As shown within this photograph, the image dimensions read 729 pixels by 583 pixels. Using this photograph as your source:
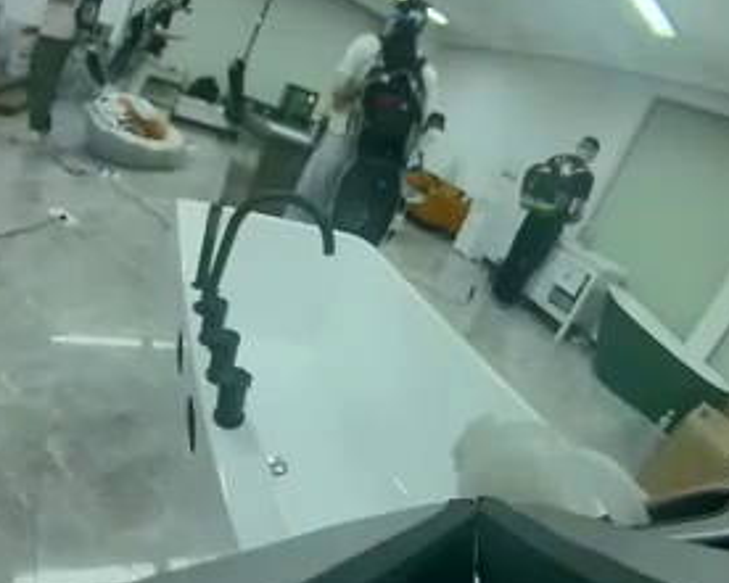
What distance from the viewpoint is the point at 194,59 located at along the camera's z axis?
5141 millimetres

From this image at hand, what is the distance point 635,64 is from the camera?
124.10 inches

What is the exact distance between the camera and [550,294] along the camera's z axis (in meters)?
3.294

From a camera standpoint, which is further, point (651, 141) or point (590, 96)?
point (590, 96)

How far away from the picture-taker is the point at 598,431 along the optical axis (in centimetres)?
200.2

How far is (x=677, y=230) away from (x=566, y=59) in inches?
99.02

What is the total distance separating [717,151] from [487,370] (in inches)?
137.70

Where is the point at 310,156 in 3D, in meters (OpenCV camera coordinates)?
(-0.313, -0.742, 2.206)

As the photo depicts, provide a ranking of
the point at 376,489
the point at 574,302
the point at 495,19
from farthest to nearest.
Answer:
the point at 495,19, the point at 574,302, the point at 376,489

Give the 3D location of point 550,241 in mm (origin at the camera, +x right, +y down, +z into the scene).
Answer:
(1624, -460, 3254)

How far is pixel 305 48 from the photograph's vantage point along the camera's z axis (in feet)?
18.000

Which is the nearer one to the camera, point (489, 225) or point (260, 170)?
point (260, 170)

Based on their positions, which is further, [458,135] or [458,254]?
[458,135]

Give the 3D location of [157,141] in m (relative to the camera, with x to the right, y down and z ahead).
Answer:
(-1.785, -1.255, 3.260)

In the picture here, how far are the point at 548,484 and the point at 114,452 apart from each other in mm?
1207

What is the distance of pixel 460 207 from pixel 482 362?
400.3 cm

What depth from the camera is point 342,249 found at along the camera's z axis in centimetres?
157.2

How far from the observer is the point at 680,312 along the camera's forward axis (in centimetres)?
278.3

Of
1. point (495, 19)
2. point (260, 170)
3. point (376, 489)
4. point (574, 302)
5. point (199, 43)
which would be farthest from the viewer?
point (199, 43)

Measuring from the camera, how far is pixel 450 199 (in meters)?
4.703

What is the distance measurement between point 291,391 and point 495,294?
263.5 cm

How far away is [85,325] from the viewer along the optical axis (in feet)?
4.668

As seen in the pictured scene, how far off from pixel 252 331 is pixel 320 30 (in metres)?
5.603
